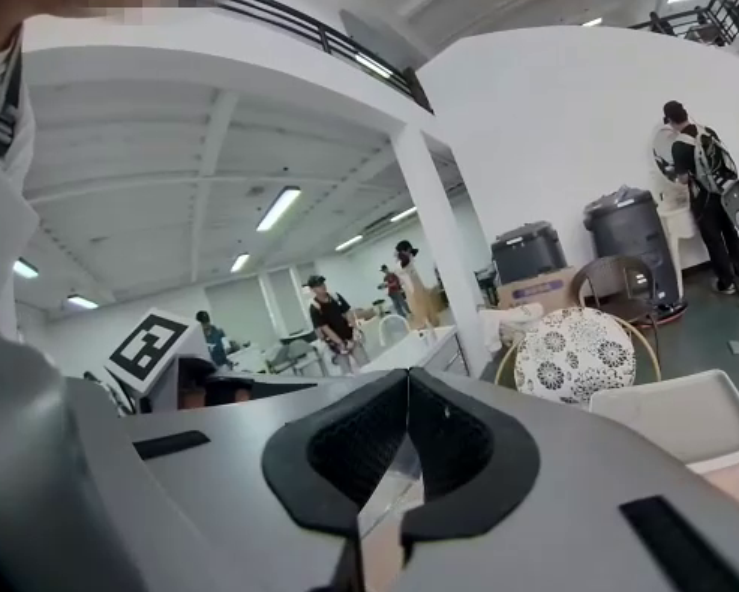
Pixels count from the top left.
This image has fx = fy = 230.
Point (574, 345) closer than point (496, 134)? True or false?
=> true
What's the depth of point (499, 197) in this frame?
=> approximately 2.10 m
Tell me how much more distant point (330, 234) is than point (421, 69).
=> approximately 2.60 m
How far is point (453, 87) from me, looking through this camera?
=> approximately 1.98 m
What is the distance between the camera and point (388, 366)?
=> approximately 1.57 m
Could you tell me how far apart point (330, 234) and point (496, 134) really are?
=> approximately 3.69 m
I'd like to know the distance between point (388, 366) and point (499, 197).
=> approximately 2.12 m
